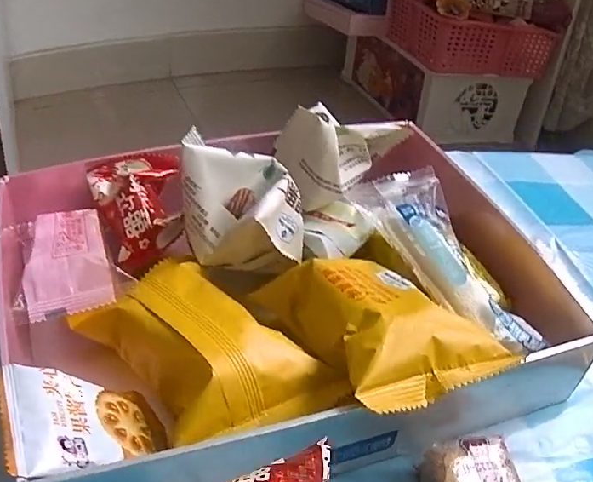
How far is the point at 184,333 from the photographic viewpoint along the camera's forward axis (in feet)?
0.779

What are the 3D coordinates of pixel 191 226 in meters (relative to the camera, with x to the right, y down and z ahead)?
(-0.049, -0.007, 0.298)

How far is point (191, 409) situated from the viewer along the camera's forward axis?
22.1 centimetres

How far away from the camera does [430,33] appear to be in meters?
1.047

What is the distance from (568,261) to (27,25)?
43.00 inches

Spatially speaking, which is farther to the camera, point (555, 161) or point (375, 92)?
point (375, 92)

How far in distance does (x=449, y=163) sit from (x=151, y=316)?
203 mm

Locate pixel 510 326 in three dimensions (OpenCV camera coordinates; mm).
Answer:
(94, 35, 266)

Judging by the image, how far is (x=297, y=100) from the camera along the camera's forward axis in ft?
4.172

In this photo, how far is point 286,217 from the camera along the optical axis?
0.295 m

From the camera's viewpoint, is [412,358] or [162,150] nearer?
[412,358]

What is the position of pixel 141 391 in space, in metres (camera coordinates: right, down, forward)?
(-0.069, 0.065, 0.270)

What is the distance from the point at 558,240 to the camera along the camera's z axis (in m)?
0.402

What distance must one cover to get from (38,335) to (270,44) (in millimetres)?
1176

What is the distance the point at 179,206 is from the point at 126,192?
0.094 ft

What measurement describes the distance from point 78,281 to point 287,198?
102mm

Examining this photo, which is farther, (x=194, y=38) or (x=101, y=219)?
(x=194, y=38)

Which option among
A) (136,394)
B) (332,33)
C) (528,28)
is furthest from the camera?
(332,33)

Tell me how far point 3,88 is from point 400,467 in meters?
0.787

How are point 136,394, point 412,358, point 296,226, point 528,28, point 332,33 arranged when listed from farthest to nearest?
point 332,33, point 528,28, point 296,226, point 136,394, point 412,358

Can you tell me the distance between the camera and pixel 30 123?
1.106 m

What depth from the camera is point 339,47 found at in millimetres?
1404

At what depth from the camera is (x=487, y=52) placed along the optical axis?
1062 millimetres
